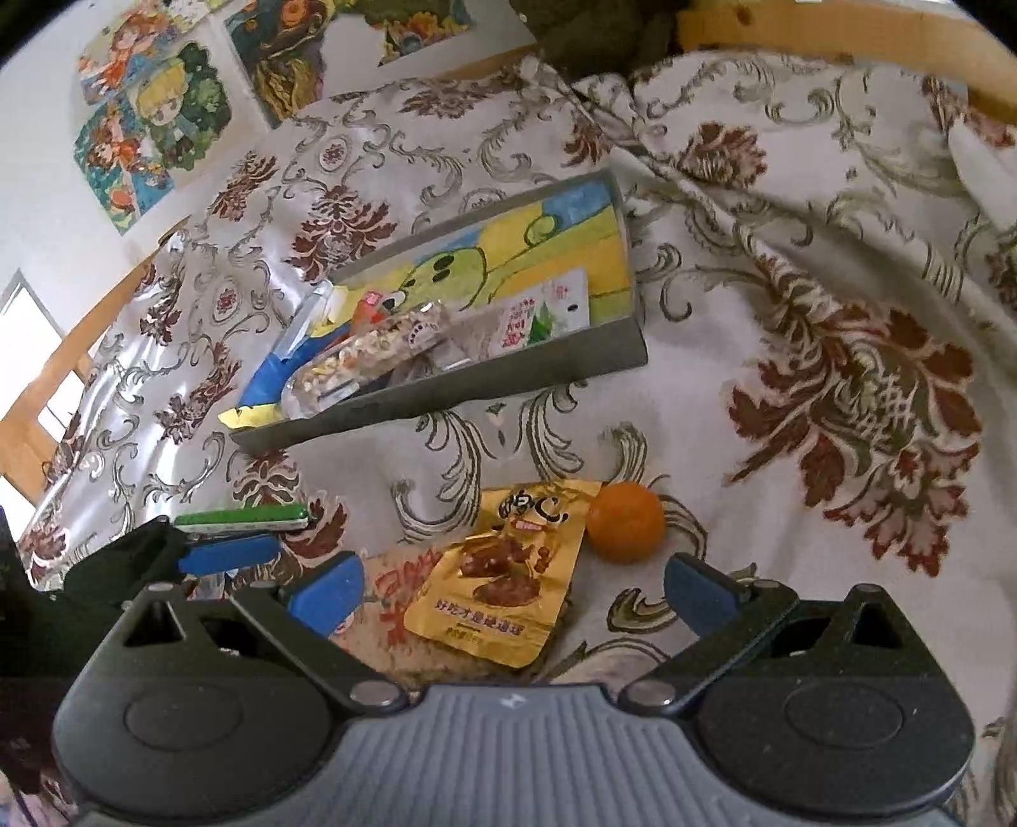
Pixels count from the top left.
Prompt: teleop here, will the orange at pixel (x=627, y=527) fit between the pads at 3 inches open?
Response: yep

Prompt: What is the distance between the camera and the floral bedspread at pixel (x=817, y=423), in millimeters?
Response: 179

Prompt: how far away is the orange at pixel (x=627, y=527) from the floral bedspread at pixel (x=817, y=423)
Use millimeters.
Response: 99

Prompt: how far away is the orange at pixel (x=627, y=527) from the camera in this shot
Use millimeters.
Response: 193

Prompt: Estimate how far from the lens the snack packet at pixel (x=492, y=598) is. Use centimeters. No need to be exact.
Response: 19

